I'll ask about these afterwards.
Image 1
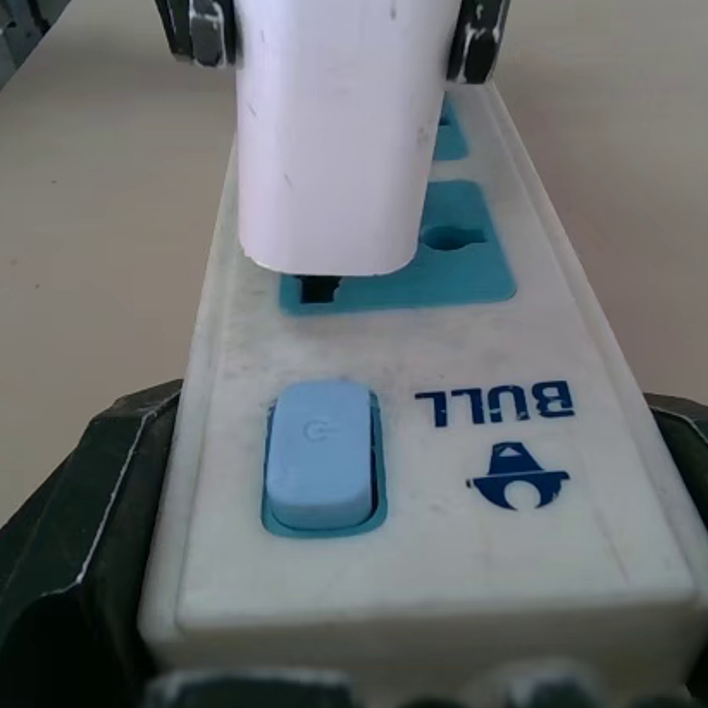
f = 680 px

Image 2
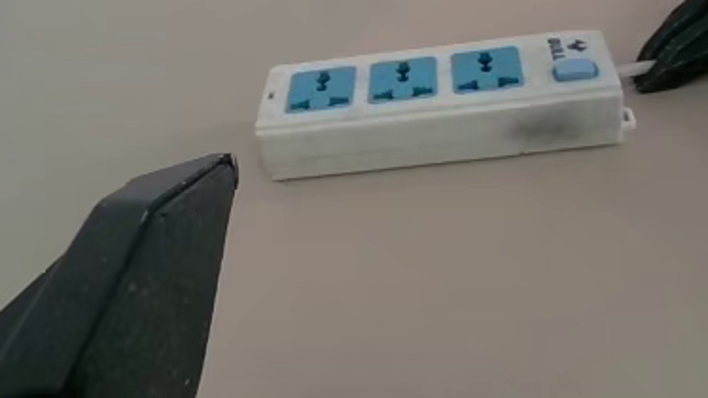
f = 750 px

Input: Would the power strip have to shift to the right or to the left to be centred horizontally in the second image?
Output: left
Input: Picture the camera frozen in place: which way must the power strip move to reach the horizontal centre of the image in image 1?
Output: left
